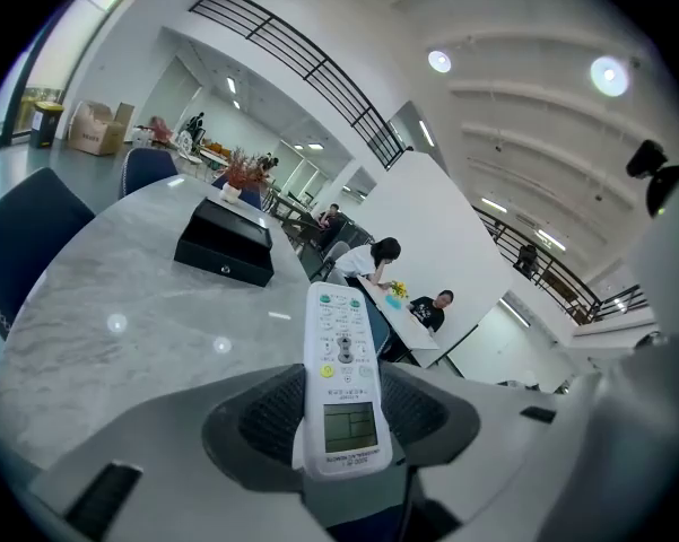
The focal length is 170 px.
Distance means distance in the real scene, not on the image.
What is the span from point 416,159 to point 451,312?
354.4 centimetres

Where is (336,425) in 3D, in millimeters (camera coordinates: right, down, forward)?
(-2, 84, 73)

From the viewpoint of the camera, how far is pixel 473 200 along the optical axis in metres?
5.169

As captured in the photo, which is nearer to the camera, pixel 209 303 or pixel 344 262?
pixel 209 303

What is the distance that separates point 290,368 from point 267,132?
6269 mm

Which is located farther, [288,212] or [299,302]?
[288,212]

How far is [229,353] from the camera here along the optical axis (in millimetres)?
238

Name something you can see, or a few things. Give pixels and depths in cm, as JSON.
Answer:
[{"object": "remote control", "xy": [341, 377], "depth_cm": 9.2}]

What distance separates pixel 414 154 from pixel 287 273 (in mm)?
4673

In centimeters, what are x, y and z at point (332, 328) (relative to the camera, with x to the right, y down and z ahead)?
(-0.4, 3.7, 10.7)

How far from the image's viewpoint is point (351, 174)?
3.935 m

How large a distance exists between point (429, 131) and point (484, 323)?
17.505 ft

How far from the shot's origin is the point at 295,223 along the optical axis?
222.1 centimetres

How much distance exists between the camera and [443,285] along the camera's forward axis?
7.822 ft

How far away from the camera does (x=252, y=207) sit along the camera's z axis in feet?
3.101

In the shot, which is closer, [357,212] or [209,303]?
[209,303]

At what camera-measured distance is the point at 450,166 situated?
4.615 meters

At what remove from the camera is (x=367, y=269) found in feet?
4.818
